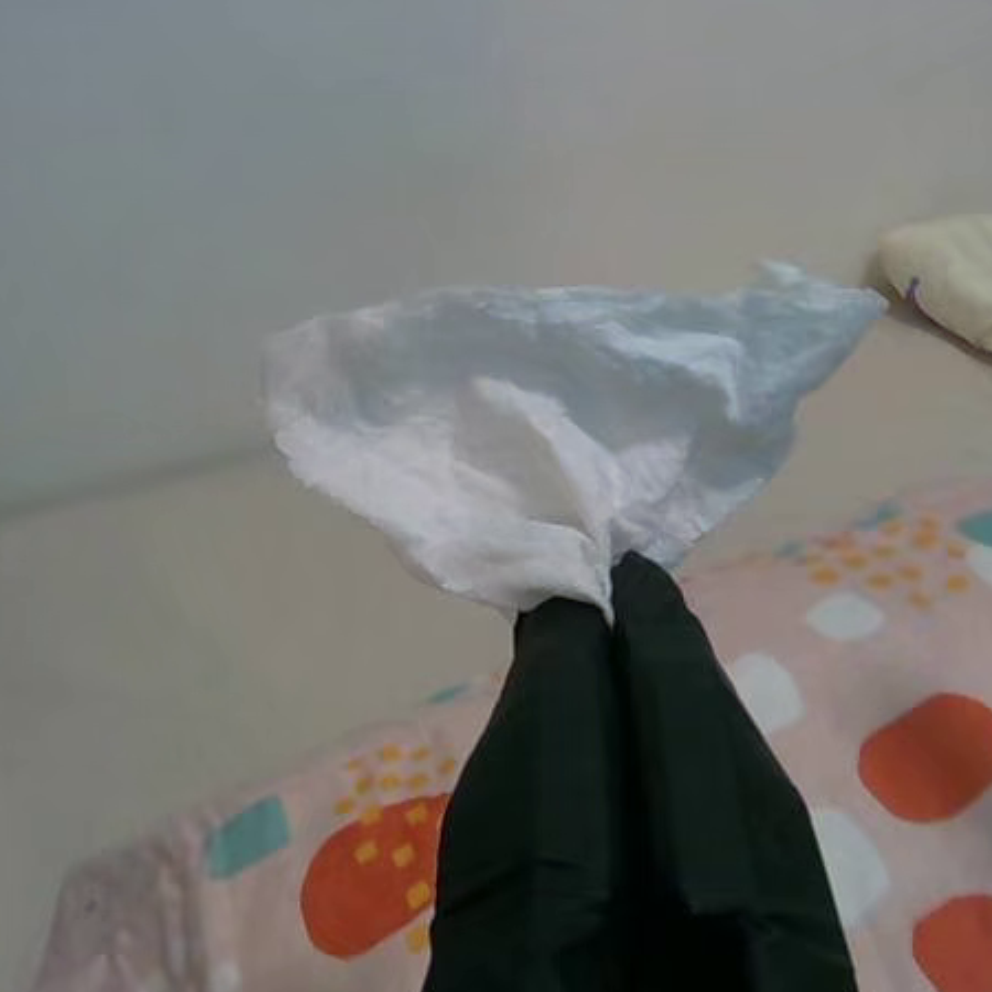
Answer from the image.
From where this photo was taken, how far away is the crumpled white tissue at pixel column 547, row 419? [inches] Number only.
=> 4.5
